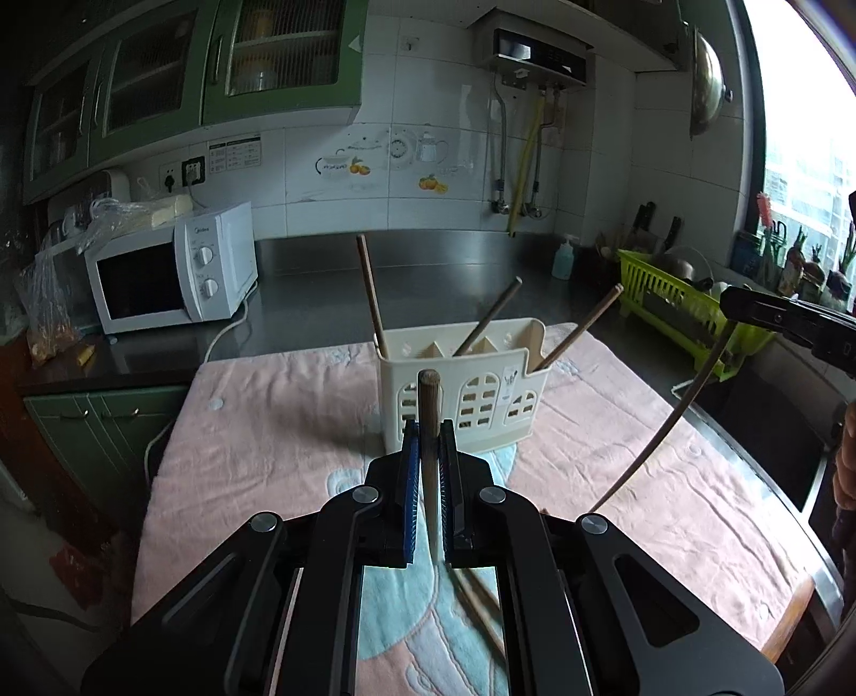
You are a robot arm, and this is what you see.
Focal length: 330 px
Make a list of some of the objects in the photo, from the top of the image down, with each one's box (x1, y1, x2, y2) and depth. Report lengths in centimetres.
- soap dispenser bottle: [552, 234, 579, 281], 105.7 cm
- green plastic dish rack: [618, 250, 774, 381], 74.6 cm

